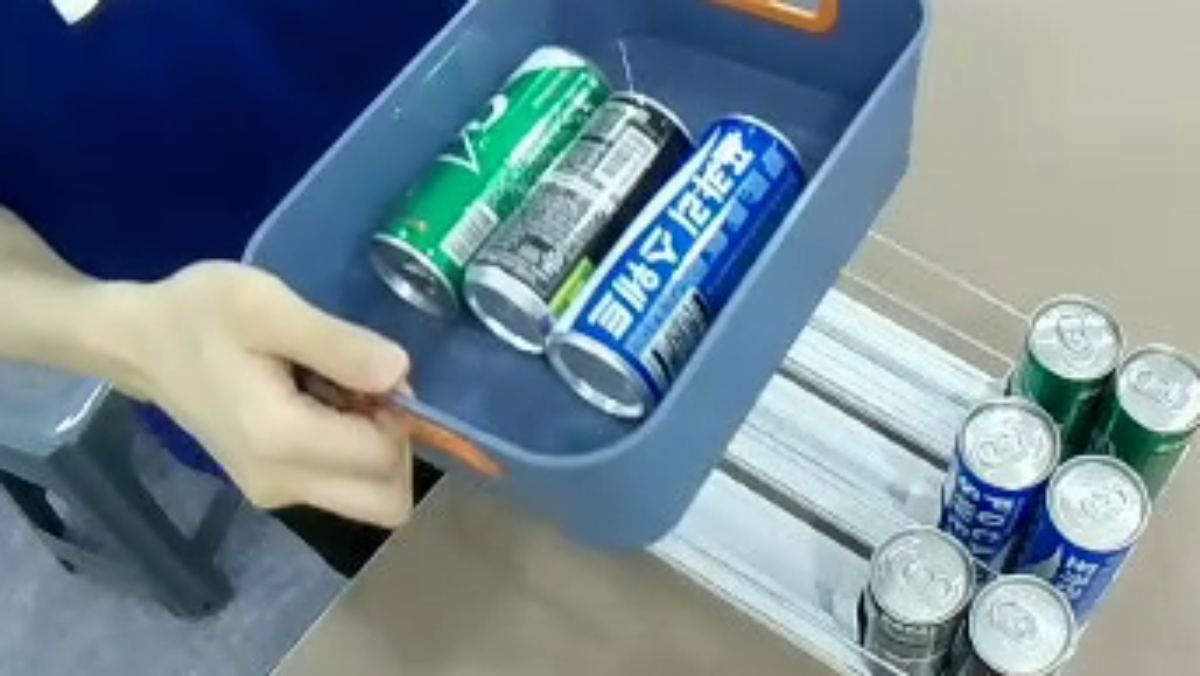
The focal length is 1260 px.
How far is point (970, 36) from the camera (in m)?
0.93
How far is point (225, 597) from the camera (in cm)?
167.6
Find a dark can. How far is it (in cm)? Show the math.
Location: (631, 145)
Endpoints: (490, 327), (657, 102)
Size in pixels = √((657 − 490)² + (327 − 102)²) = 280 px
Real size ≈ 13.0 cm
Depth = focal length × real size / size in pixels = 1260 × 13.0 / 280 = 58.5 cm
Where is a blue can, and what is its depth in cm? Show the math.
Location: (1089, 523)
Endpoints: (1051, 581), (1124, 462)
Size in pixels = √((1124 − 1051)² + (581 − 462)²) = 140 px
Real size ≈ 7.2 cm
Depth = focal length × real size / size in pixels = 1260 × 7.2 / 140 = 64.8 cm
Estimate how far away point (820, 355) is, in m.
0.80
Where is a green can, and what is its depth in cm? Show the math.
Location: (498, 155)
Endpoints: (399, 296), (571, 53)
Size in pixels = √((571 − 399)² + (296 − 53)²) = 298 px
Real size ≈ 14.2 cm
Depth = focal length × real size / size in pixels = 1260 × 14.2 / 298 = 60.0 cm
